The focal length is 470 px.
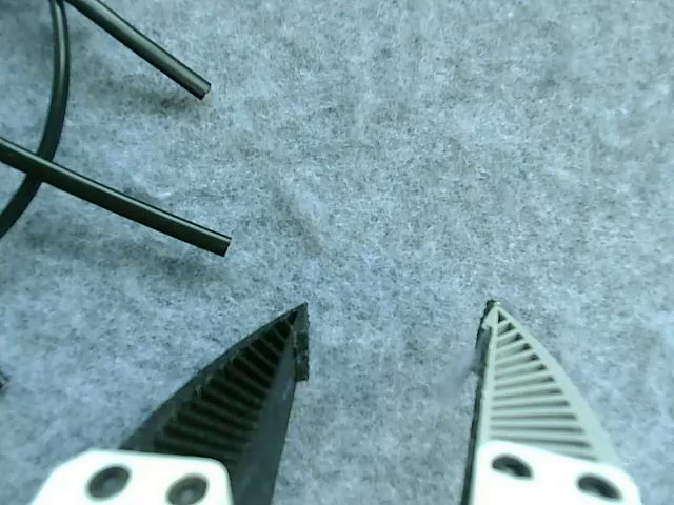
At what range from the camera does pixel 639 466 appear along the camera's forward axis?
0.136 metres

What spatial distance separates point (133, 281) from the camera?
12.5 centimetres

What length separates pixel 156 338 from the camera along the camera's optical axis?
0.412 feet

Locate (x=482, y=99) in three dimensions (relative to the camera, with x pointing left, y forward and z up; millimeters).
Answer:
(-41, 135, 44)

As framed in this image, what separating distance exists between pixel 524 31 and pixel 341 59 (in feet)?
0.175

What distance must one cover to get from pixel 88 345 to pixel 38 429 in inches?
0.97

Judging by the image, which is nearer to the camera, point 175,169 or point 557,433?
point 557,433

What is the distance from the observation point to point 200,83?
12.4cm

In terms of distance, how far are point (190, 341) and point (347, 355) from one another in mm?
42

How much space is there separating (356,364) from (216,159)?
0.067 m

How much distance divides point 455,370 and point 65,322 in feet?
0.343

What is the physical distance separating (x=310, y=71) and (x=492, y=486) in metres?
0.108

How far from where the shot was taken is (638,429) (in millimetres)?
137

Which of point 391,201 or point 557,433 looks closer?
point 557,433

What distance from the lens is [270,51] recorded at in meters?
0.130

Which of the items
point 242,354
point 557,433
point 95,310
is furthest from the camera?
point 95,310

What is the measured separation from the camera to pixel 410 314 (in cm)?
13.2

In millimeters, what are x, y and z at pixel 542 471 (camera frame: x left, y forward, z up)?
(-30, 69, -32)

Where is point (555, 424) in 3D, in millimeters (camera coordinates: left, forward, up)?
(-37, 81, -29)

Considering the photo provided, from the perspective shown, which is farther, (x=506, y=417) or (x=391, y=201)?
(x=391, y=201)

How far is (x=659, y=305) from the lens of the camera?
0.138 meters

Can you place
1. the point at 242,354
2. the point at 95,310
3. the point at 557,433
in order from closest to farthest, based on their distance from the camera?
the point at 557,433
the point at 242,354
the point at 95,310

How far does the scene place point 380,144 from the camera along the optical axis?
0.434ft
